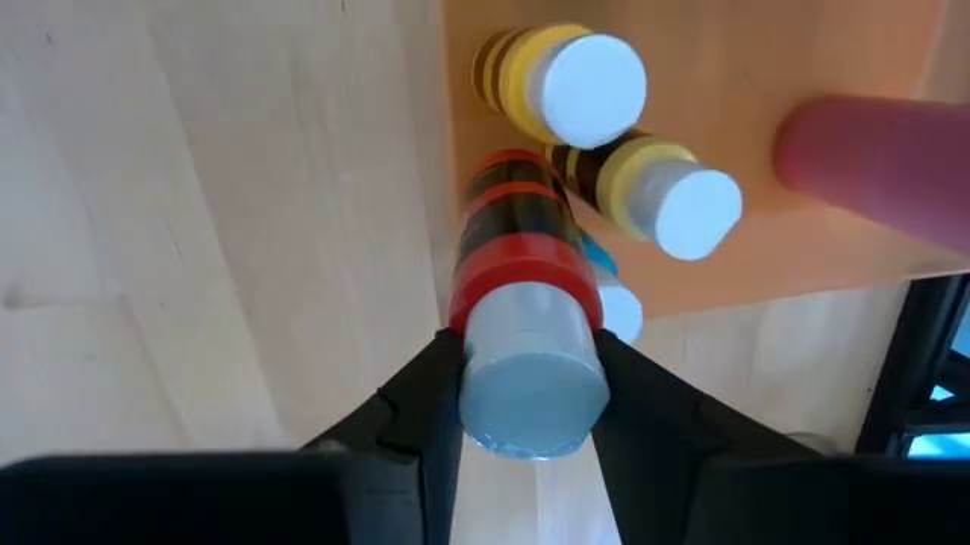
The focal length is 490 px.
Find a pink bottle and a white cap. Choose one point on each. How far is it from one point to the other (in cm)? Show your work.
Pink bottle: pixel (870, 152), depth ≈ 19.7 cm
White cap: pixel (534, 398), depth ≈ 8.7 cm
Difference in the image plane ≈ 16.4 cm
Depth difference = 19.7 - 8.7 = 11.0 cm
Total distance = √(difference in the image plane² + depth difference²) = √(16.4² + 11.0²) = 19.7 cm
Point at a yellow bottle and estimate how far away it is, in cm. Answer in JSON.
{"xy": [556, 74], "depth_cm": 11.8}
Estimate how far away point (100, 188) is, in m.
0.20
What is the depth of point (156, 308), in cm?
22.7
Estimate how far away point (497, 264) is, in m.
0.10
